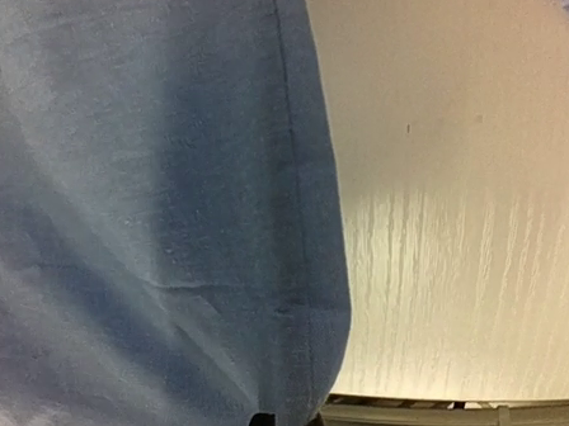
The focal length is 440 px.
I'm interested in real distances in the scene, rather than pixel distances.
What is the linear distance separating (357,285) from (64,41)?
0.12 meters

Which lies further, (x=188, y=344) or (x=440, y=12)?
(x=188, y=344)

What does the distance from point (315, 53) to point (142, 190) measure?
0.07 meters

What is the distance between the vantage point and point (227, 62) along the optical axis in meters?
0.11

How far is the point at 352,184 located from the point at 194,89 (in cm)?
5.0

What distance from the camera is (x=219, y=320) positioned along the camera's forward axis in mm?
147

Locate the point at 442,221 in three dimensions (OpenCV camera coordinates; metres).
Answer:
(0.045, 0.002, 0.119)

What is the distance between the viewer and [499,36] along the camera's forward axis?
92 mm

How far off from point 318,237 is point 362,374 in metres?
0.06

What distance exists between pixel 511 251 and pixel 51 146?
0.496ft

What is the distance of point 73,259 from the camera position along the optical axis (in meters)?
0.15

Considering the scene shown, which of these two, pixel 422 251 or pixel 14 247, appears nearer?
pixel 422 251

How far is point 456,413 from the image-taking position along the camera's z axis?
155 mm

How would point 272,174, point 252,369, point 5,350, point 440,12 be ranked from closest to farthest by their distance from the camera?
1. point 440,12
2. point 272,174
3. point 252,369
4. point 5,350

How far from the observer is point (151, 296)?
0.496 ft

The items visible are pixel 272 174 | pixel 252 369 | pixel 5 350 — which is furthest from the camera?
pixel 5 350

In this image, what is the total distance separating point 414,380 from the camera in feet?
0.49

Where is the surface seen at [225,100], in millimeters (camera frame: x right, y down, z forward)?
(-16, -30, 114)

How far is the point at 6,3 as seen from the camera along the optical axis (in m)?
0.12

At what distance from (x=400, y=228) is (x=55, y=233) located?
0.12 meters

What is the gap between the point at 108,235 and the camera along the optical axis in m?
0.14

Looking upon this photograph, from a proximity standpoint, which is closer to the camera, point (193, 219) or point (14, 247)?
point (193, 219)

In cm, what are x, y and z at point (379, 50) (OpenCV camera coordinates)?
(2.3, -4.0, 10.1)
